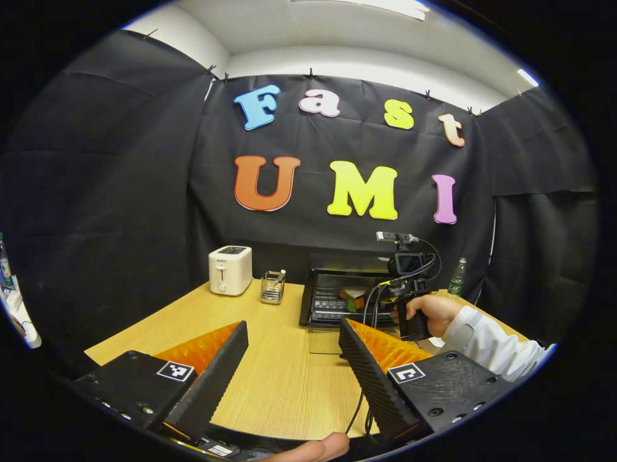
* **nearest pick (the plastic bottle at pixel column 456, row 276, the worktop at pixel column 276, row 385):** the worktop
* **the white toaster at pixel column 230, row 269 distance to camera:** 60 cm
* **farther object (the point at column 263, row 163 | the oven at pixel column 334, row 301):** the point at column 263, row 163
* **range delta the point at column 381, row 190 minus the point at column 361, row 349:** 79 cm
* **camera-to-point at column 311, row 202 distance:** 88 cm
* **the point at column 463, row 171 observed depth:** 82 cm
* **viewer distance to the point at column 209, row 149:** 84 cm
